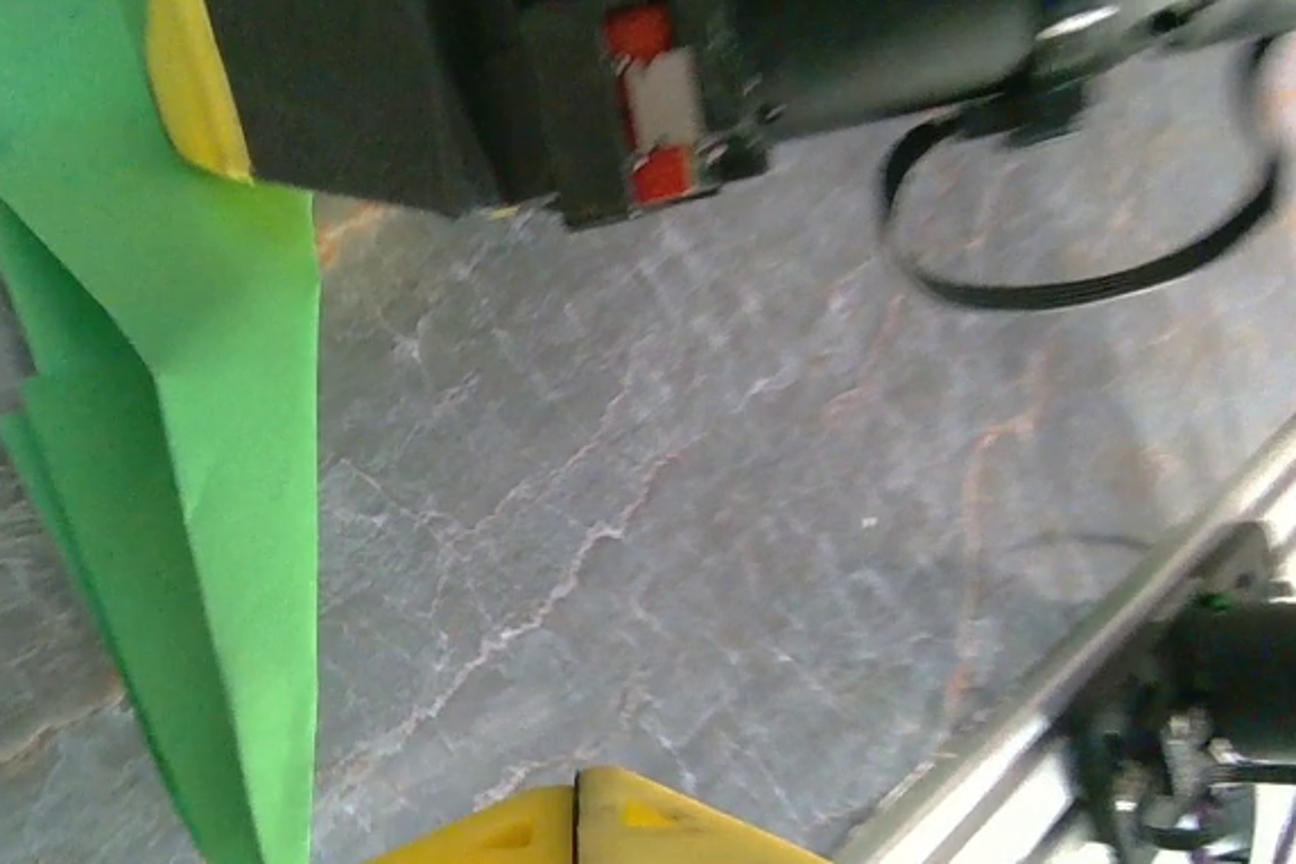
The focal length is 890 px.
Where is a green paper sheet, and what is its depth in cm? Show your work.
Location: (161, 283)
Endpoints: (5, 442), (313, 382)
Apparent size = sqrt((313 - 5)^2 + (442 - 382)^2) = 314 px
True size: about 5.0 cm
Distance from the camera = focal length * true size / apparent size = 890 * 5.0 / 314 = 14.2 cm
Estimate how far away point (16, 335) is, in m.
0.14
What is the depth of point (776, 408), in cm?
23.8
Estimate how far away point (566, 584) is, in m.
0.20
